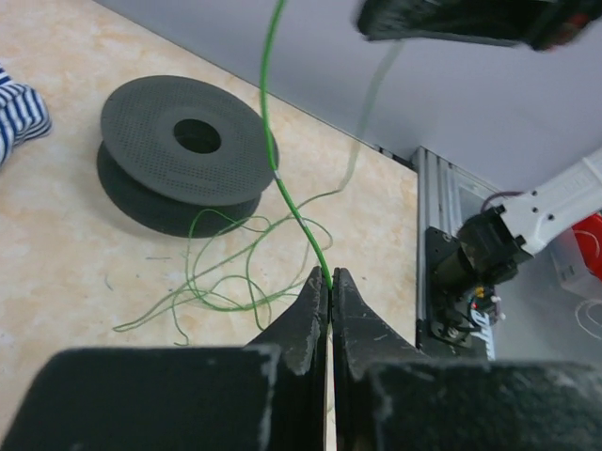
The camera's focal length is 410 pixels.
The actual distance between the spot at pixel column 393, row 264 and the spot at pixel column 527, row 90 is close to 15.9 inches.
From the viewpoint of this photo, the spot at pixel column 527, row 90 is 26.7 inches away.
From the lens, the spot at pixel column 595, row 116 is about 27.0 inches away.
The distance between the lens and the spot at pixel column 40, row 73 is 20.6 inches.
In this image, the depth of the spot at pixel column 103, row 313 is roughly 15.4 inches.
